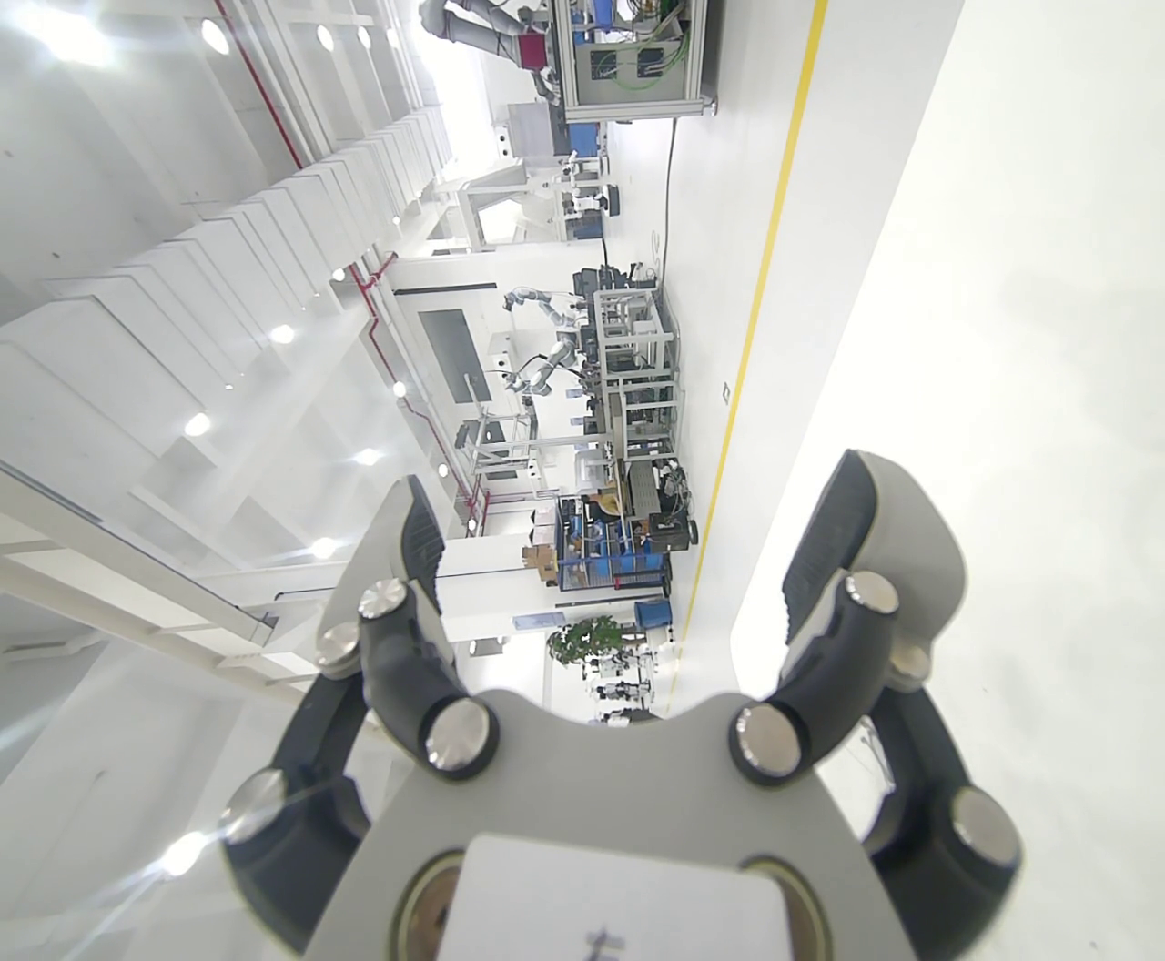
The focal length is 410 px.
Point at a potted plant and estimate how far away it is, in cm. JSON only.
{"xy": [596, 635], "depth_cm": 567.0}
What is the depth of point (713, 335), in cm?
299.7
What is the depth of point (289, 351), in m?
5.028
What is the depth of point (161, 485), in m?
3.928
